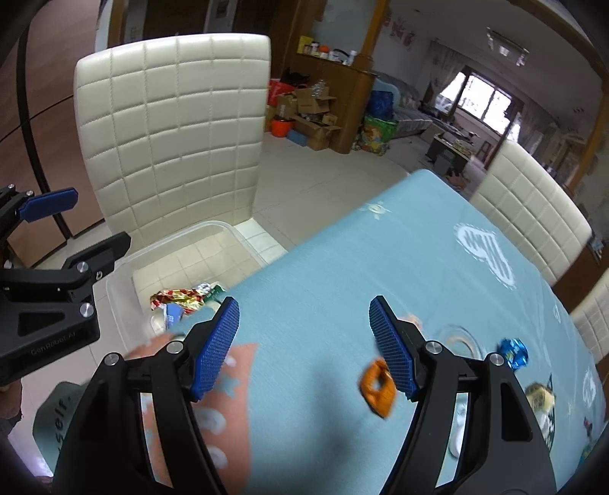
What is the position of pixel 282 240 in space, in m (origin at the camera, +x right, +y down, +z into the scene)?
(-0.113, -0.019, 1.275)

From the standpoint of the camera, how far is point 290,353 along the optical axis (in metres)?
0.165

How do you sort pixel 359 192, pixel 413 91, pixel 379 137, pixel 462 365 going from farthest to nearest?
1. pixel 413 91
2. pixel 379 137
3. pixel 359 192
4. pixel 462 365

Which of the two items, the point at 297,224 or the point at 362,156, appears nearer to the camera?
the point at 297,224

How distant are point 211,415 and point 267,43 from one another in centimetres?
56.8

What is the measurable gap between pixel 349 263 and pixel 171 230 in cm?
44.9

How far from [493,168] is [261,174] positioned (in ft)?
4.855

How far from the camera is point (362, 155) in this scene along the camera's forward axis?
2268mm

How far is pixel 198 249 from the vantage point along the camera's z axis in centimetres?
57.0

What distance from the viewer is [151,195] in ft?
1.298

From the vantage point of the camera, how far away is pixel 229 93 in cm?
37.3

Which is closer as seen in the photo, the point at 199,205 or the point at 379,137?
the point at 199,205

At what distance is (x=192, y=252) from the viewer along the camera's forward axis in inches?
22.08

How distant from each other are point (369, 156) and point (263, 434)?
2.533 metres

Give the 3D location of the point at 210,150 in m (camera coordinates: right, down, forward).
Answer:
(-0.195, -0.194, 0.435)

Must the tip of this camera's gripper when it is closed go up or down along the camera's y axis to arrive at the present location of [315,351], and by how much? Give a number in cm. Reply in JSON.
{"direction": "down", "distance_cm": 4.7}

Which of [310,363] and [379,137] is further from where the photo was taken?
[379,137]

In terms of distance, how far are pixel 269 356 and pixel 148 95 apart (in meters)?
0.426

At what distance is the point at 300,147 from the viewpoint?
206.3 cm

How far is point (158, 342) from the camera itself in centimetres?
14.6

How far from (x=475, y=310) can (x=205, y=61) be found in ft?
1.898

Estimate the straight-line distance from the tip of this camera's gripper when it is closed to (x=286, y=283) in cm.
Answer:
8.0

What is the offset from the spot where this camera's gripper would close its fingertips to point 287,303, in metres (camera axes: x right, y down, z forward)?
(-0.015, 0.013, 0.065)

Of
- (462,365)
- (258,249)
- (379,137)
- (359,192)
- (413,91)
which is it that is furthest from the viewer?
(413,91)

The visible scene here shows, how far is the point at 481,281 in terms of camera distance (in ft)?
0.888

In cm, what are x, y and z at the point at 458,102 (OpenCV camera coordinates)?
(357.2, -325.6, 379.1)

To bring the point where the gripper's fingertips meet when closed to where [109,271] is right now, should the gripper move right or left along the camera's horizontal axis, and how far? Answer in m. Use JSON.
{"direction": "left", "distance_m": 0.110}
